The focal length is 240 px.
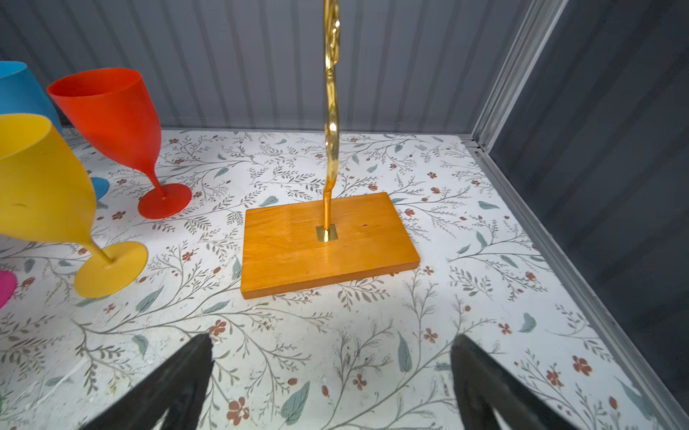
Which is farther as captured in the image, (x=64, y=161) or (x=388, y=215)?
(x=388, y=215)

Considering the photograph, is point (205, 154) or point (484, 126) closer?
point (205, 154)

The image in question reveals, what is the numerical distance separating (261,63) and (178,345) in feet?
1.530

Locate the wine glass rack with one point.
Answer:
[291, 245]

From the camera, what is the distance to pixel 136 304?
27.0 centimetres

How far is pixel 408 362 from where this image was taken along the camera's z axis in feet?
0.782

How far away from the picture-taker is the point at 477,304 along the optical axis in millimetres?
280

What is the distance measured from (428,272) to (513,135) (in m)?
0.383

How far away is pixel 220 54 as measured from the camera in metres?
0.469

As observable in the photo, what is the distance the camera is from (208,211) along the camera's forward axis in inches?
14.39

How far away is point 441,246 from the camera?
33.4 cm

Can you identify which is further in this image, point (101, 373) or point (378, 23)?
point (378, 23)

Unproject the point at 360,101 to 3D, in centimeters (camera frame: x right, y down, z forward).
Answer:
(6.3, -22.3, 53.2)

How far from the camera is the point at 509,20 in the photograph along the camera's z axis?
435 millimetres

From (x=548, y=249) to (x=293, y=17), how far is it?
0.550 meters

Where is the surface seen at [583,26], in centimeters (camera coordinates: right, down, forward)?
(37.8, -25.7, 36.2)

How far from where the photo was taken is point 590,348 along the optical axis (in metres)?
0.250

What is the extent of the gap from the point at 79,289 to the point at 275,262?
0.739 ft
